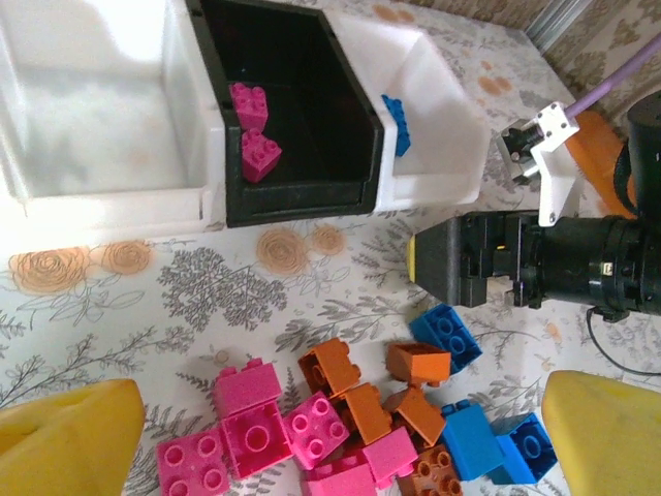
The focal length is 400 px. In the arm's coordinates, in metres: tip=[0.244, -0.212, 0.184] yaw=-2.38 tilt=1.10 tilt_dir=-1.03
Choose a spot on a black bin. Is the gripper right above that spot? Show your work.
Black bin: pixel (300, 196)
Where the gripper would land: (228, 464)
Gap right in the image: about 0.023 m
Gap up in the image: about 0.170 m
Image right, in the arm's axes = (cos(yaw), sin(yaw)) = (cos(-2.38), sin(-2.38)) = (-0.724, -0.690)
Image up, in the arm's axes = (-sin(yaw), cos(yaw)) = (0.690, -0.724)
Move = gap right * image right + gap up * image up = 0.023 * (-0.724, -0.690) + 0.170 * (0.690, -0.724) = (0.101, -0.139) m
New position = tip + move = (0.244, -0.212) + (0.101, -0.139) = (0.345, -0.351) m
Distance to move = sqrt(0.101^2 + (-0.139)^2) = 0.172 m
Lined up (within 0.02 m)? 0.172 >= 0.02, so no
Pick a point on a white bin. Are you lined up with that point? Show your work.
White bin: pixel (434, 155)
Where the gripper would land: (228, 464)
Gap right in the image: about 0.167 m
Gap up in the image: about 0.285 m
Image right, in the arm's axes = (cos(yaw), sin(yaw)) = (cos(-2.38), sin(-2.38)) = (-0.724, -0.690)
Image up, in the arm's axes = (-sin(yaw), cos(yaw)) = (0.690, -0.724)
Move = gap right * image right + gap up * image up = 0.167 * (-0.724, -0.690) + 0.285 * (0.690, -0.724) = (0.076, -0.322) m
New position = tip + move = (0.244, -0.212) + (0.076, -0.322) = (0.320, -0.534) m
Distance to move = sqrt(0.076^2 + (-0.322)^2) = 0.331 m
Lined up (within 0.02 m)? 0.331 >= 0.02, so no
